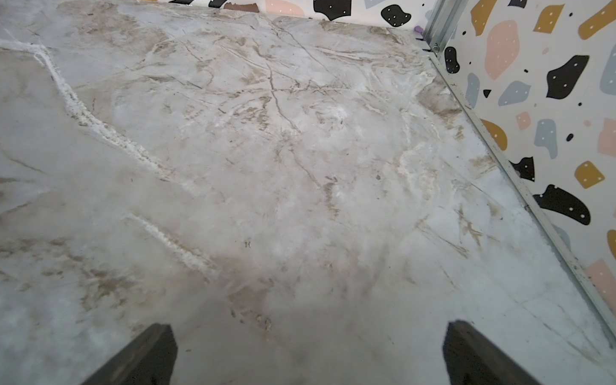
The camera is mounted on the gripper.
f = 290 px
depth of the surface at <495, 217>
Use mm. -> The estimated depth of the surface at <495, 217> from the camera is 227 mm.
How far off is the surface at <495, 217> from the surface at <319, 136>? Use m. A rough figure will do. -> Measured point to point, the surface at <319, 136> and the surface at <495, 217> are 0.15 m apart.
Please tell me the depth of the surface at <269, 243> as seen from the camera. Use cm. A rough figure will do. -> From the viewpoint of this photo, the surface at <269, 243> is 18 cm away.
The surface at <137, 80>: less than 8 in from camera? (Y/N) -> N
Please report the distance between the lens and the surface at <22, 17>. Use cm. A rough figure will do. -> The distance from the camera to the surface at <22, 17> is 27 cm.
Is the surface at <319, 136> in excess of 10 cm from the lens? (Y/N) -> Y
